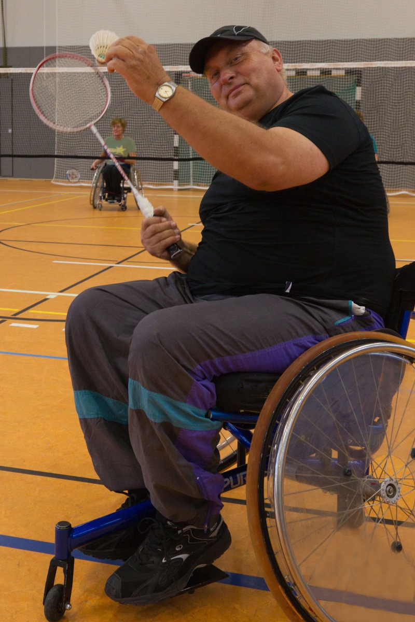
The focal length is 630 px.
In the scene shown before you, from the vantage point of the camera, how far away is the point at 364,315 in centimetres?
139

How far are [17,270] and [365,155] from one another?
3.74 metres

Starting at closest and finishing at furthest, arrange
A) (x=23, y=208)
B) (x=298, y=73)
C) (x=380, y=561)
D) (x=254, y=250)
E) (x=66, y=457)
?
(x=380, y=561) < (x=254, y=250) < (x=66, y=457) < (x=23, y=208) < (x=298, y=73)

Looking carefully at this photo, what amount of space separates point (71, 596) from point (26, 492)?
1.58 ft

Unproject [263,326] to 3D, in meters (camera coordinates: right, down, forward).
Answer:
(0.11, 0.03, 1.28)

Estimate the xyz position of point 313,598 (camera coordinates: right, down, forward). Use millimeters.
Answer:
(195, 532, 1158)

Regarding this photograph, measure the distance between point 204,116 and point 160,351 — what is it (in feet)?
1.54

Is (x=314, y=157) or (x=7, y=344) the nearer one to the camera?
(x=314, y=157)

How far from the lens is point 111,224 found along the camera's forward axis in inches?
290

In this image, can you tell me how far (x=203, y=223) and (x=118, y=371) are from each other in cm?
49

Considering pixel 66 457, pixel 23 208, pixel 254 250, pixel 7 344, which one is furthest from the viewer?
pixel 23 208

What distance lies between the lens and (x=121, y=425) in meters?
1.51

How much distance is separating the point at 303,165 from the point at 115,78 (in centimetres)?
1150

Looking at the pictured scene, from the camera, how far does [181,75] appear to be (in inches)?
399

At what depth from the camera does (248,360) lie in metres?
1.26

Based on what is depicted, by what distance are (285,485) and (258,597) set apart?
0.47 m

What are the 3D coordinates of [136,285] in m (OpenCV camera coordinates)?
(-0.18, -0.07, 1.64)

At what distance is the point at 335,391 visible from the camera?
4.01ft

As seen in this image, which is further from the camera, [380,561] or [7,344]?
[7,344]

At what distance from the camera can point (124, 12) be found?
11117 millimetres

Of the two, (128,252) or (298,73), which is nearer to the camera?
(128,252)

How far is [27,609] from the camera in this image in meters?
1.38

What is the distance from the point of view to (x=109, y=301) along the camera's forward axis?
1.52 meters
